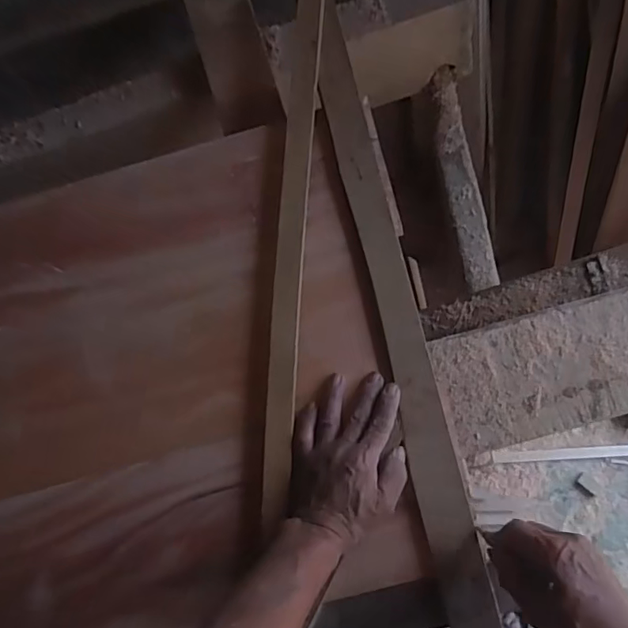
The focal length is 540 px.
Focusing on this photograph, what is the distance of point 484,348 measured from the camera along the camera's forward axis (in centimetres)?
59.7

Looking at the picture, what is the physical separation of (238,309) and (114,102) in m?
0.35

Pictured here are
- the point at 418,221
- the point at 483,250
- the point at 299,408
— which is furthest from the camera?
the point at 418,221

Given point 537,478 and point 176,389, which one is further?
point 537,478

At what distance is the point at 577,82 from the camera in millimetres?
857

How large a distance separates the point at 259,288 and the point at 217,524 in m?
0.25

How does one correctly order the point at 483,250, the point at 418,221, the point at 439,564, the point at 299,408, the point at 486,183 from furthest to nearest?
the point at 418,221 > the point at 486,183 > the point at 483,250 > the point at 299,408 > the point at 439,564

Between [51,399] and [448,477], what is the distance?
477 millimetres

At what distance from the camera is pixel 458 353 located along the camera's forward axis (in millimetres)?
602

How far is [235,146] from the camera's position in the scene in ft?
2.18

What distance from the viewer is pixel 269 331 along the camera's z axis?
0.58 meters

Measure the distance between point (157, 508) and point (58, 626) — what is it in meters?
0.17

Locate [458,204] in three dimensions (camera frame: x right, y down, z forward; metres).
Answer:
(0.209, -0.153, 0.774)

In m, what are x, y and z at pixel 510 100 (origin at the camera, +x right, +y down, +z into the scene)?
(0.362, -0.385, 0.994)

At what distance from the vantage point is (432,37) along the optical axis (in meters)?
0.77

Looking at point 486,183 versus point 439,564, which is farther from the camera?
point 486,183

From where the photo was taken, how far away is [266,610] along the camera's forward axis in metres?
0.39

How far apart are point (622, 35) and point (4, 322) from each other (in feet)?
3.06

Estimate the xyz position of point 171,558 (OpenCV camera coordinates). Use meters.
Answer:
(-0.146, 0.256, 0.569)

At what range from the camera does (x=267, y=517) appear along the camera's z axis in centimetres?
53.7

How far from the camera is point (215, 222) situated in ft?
2.08

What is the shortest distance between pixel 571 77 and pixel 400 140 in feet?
1.30

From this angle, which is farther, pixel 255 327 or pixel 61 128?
pixel 61 128
